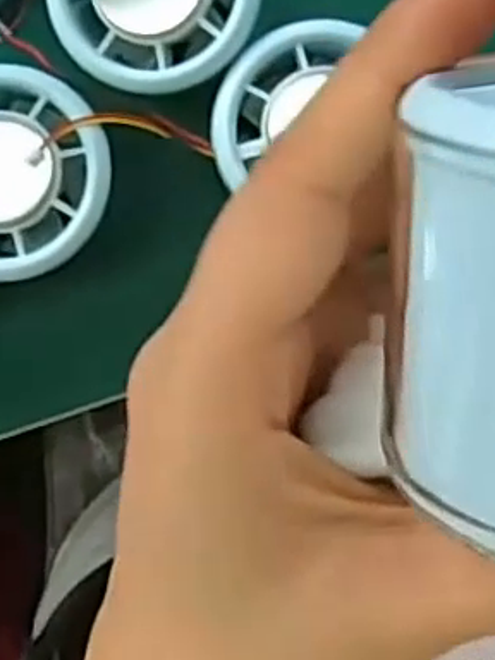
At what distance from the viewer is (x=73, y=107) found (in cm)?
26.9

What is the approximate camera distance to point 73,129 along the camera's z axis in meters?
0.27

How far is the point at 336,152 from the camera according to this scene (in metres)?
0.15

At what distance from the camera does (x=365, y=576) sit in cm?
16.9

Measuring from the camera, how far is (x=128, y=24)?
264 millimetres

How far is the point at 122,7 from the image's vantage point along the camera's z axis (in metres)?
0.26

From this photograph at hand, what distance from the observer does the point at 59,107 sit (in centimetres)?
26.9

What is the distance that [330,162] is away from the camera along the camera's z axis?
14.7 centimetres
